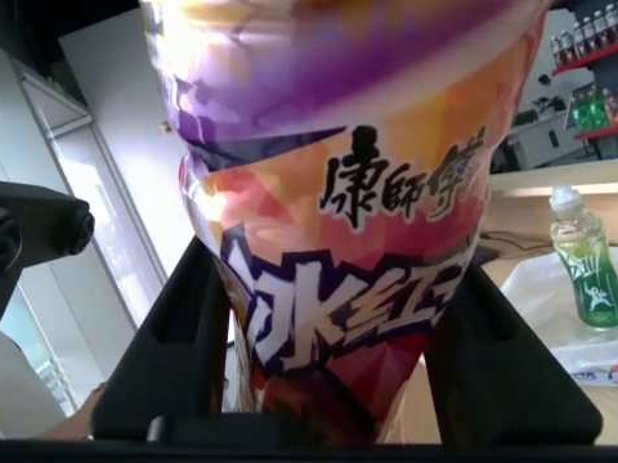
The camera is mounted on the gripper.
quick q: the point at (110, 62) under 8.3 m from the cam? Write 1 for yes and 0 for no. 1
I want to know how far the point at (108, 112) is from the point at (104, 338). 2.42 m
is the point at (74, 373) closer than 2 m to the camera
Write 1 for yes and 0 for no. 0
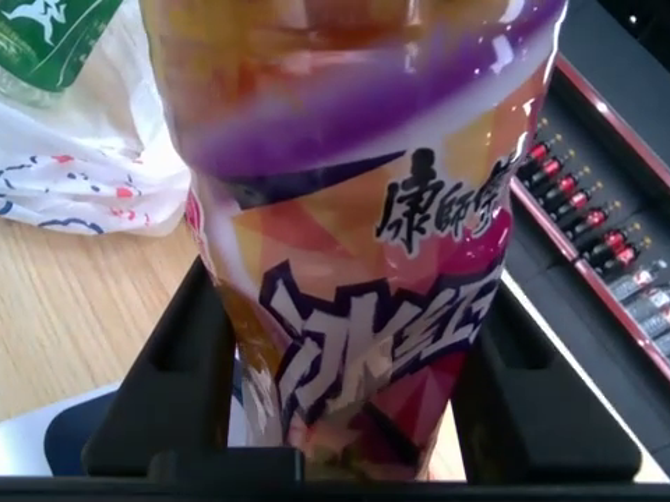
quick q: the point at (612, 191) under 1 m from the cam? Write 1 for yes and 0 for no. 0
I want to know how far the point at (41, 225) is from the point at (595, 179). 1.89 m
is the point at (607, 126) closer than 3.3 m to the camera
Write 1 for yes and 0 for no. 1
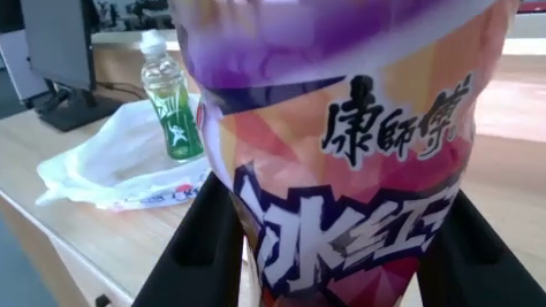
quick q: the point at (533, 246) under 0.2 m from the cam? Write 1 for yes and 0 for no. 0
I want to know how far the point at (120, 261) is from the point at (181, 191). 0.11 m
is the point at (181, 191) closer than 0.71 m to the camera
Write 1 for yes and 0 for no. 1
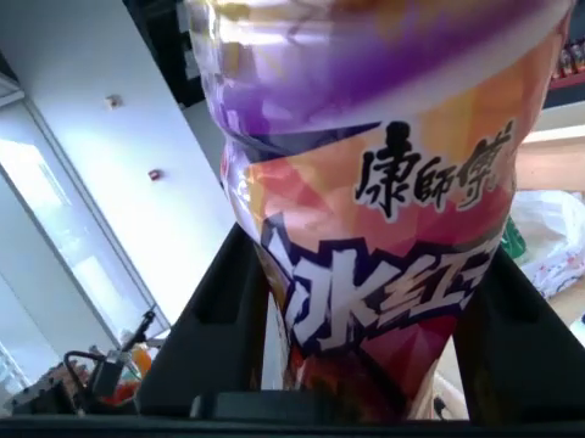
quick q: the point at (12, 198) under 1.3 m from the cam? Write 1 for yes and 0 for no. 0
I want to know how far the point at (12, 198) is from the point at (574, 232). 3.22 m
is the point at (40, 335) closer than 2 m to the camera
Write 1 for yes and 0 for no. 0
